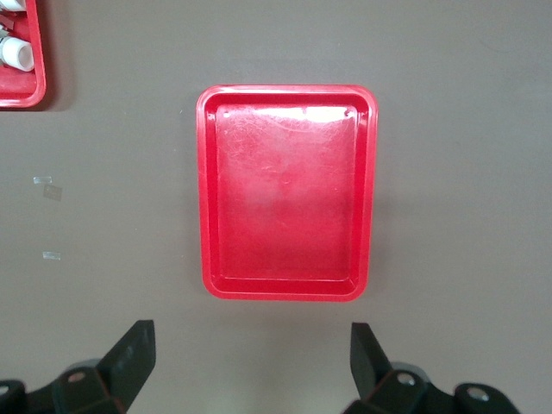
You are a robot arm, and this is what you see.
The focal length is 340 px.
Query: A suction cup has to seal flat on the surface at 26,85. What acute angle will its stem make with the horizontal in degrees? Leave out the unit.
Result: 86
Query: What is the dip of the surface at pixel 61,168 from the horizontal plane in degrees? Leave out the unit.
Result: 0
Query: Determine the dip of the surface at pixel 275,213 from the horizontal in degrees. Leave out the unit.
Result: 0
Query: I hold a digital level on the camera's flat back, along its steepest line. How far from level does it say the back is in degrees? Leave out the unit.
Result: 11
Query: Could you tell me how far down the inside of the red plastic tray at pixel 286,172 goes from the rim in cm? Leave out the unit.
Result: 3
